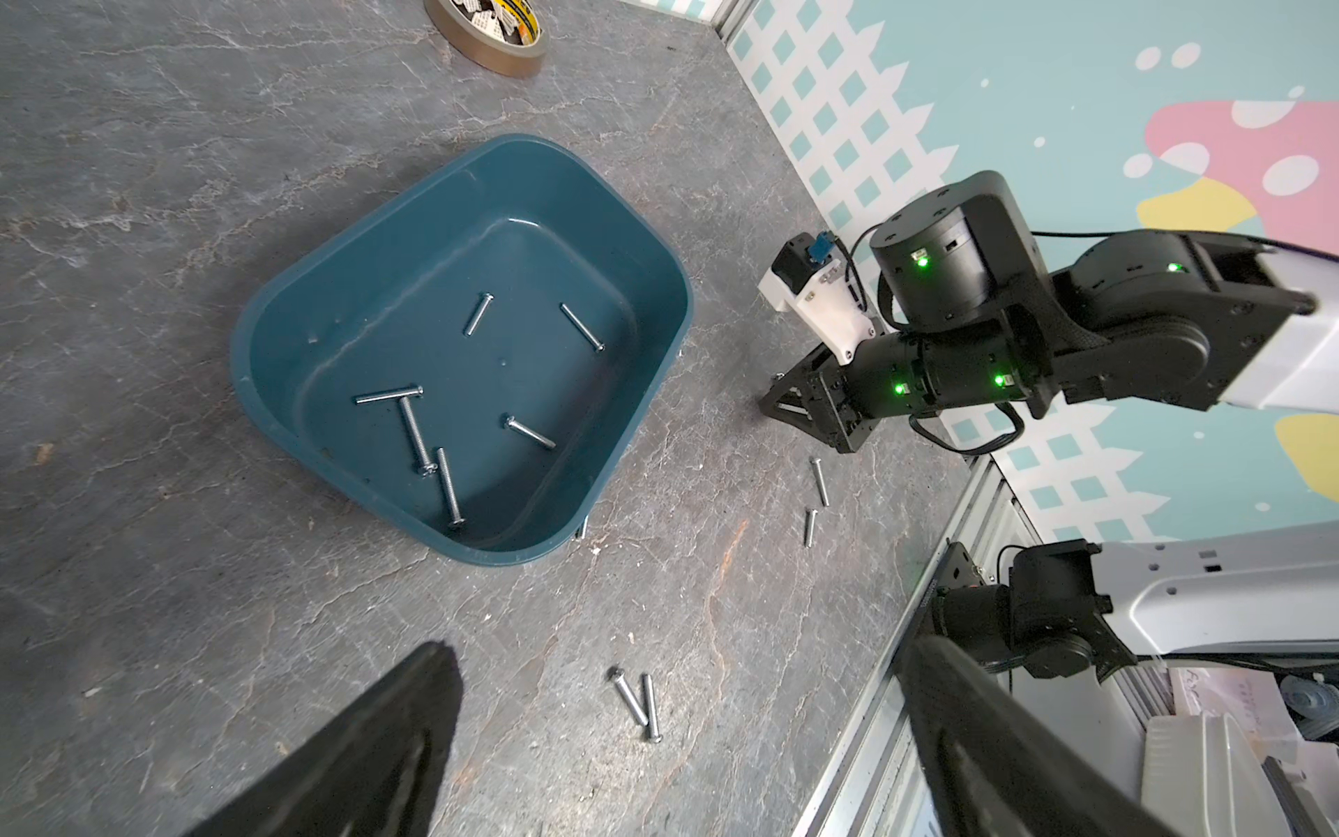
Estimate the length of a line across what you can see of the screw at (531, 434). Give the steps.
Actual span ≈ 3.6 cm
Opposite edges: (503, 418), (554, 448)
Span in pixels = √((554 - 503)² + (448 - 418)²) = 59 px
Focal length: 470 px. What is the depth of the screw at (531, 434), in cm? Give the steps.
Distance from the camera = focal length × actual span / span in pixels = 470 × 3.6 / 59 = 28.7 cm
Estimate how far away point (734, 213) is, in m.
0.53
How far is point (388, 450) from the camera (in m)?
0.25
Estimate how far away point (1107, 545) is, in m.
0.36
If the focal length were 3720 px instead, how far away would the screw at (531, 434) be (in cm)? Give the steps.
Distance from the camera = focal length × actual span / span in pixels = 3720 × 3.6 / 59 = 227.0 cm
